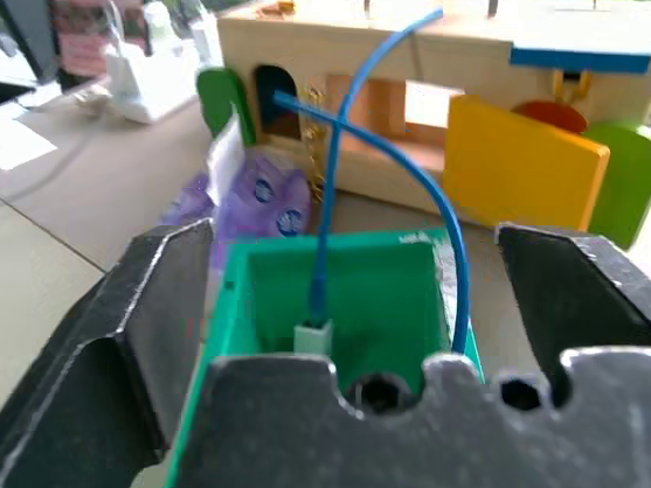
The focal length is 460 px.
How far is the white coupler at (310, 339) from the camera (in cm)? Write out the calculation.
Actual span ≈ 1.9 cm
Opposite edges: (293, 339), (331, 339)
Span in the image = 331 - 293 = 38 px
Distance from the camera = focal length * actual span / span in the image = 460 * 1.9 / 38 = 23.0 cm
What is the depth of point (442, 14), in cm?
31.7
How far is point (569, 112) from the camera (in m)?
0.268
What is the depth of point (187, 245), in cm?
8.7
